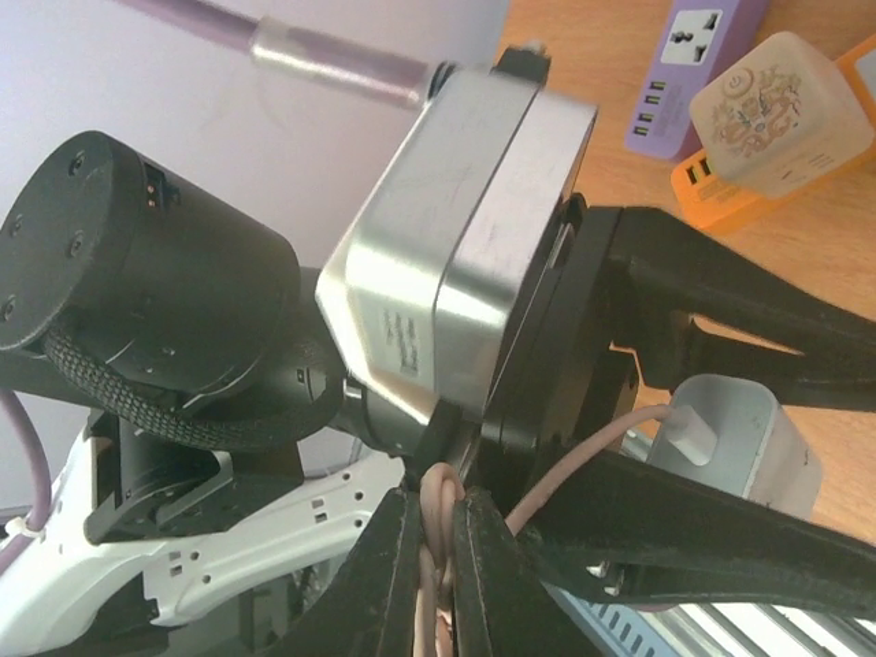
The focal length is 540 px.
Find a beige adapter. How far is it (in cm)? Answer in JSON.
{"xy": [780, 119], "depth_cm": 25.2}
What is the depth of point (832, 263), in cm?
31.1
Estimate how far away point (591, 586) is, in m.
0.132
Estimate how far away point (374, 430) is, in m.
0.167
